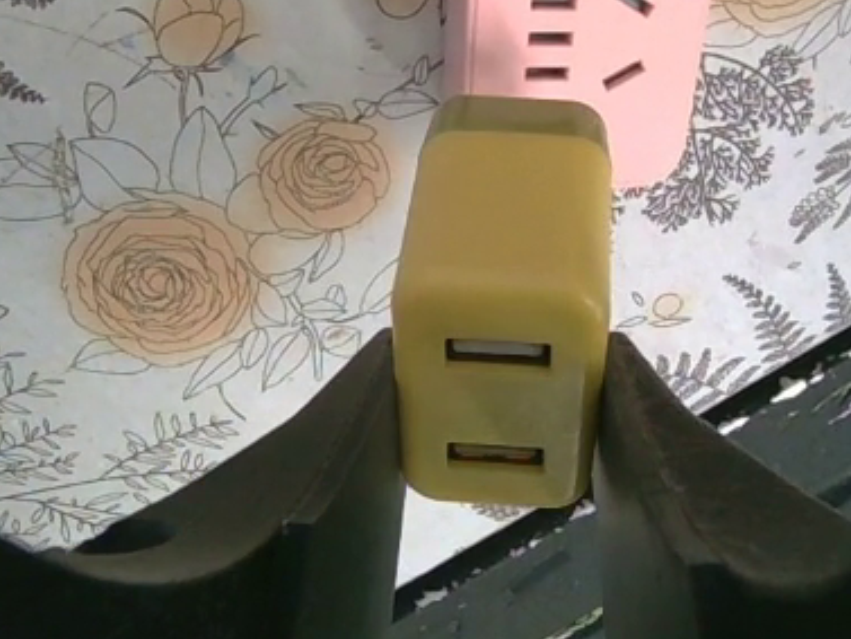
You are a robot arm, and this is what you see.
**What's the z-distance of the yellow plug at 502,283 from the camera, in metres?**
Looks like 0.110m.

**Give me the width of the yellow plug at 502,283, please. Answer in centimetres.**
Looks like 2.4cm.

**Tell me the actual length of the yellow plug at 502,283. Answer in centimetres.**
Somewhere around 5.4cm.

